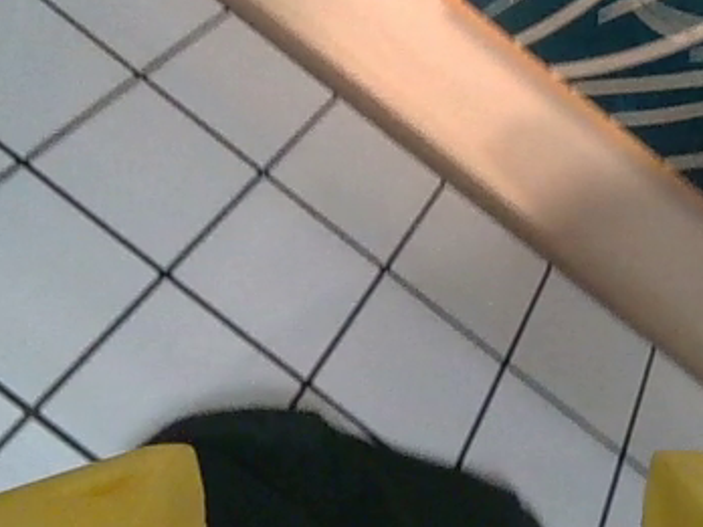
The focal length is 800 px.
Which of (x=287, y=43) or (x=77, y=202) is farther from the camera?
(x=287, y=43)

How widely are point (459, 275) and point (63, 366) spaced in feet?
0.842

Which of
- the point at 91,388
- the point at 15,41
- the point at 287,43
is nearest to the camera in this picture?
the point at 91,388

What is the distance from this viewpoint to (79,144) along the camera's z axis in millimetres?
470

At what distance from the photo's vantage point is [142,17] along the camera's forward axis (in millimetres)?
534

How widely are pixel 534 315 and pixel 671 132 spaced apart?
0.508 feet

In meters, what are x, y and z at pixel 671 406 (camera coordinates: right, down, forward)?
(0.230, 0.103, 0.566)

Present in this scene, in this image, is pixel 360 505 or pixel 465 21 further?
pixel 465 21

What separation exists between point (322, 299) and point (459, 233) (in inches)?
4.96

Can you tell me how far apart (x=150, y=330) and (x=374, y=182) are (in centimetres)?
19.1

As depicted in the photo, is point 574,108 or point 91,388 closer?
point 91,388

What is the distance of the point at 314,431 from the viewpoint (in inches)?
17.26

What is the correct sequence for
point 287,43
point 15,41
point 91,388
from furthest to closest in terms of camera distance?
point 287,43
point 15,41
point 91,388

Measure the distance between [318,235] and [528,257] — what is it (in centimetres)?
16.5

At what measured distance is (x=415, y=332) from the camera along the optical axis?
0.505m

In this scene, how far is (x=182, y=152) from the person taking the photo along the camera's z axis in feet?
1.630

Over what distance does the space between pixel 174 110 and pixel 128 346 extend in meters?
0.163

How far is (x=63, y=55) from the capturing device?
494 millimetres

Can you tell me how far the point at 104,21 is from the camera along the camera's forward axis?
1.703ft

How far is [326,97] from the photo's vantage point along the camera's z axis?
57.0 cm

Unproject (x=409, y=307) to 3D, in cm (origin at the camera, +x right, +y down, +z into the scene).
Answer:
(3.7, 2.8, 51.2)

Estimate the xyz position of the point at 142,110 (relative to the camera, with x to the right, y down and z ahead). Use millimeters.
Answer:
(-129, -96, 499)

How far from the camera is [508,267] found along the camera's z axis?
564mm
